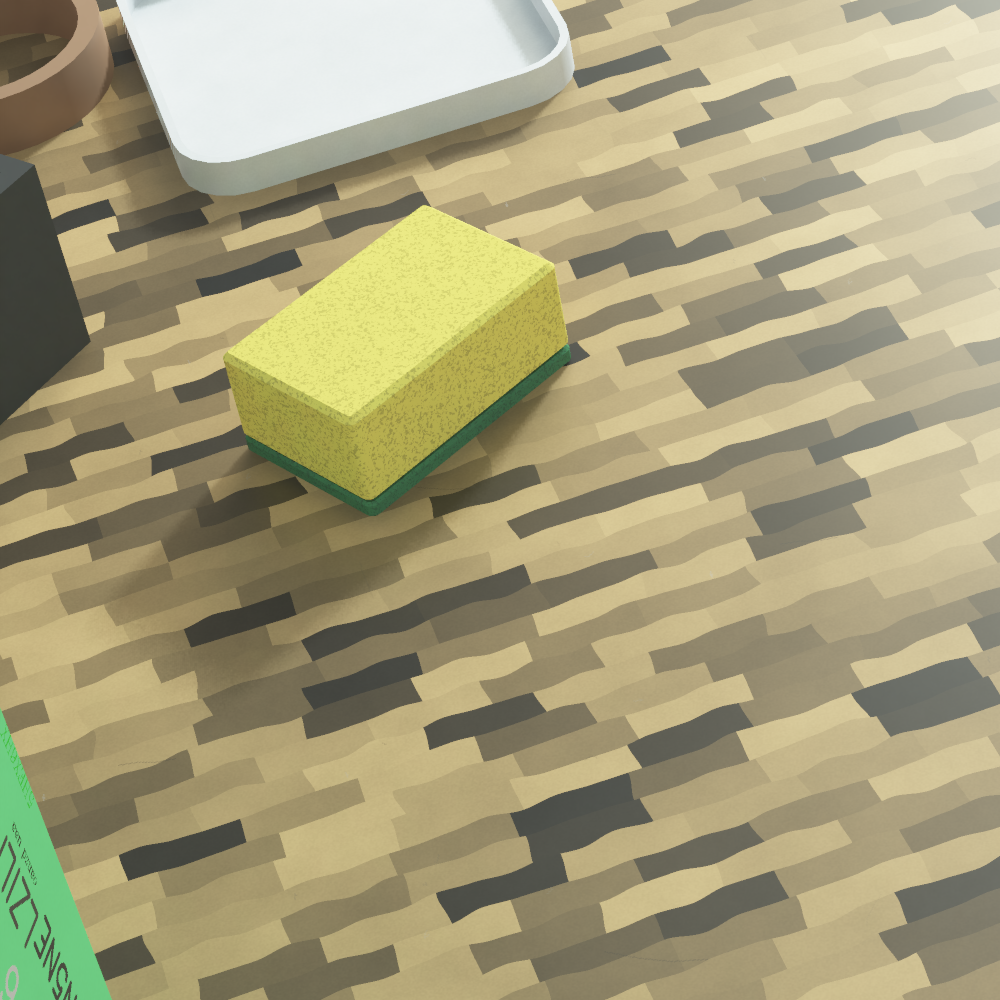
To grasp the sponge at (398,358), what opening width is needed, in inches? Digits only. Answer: 2.8
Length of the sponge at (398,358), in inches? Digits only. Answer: 4.2
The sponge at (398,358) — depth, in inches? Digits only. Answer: 37.6
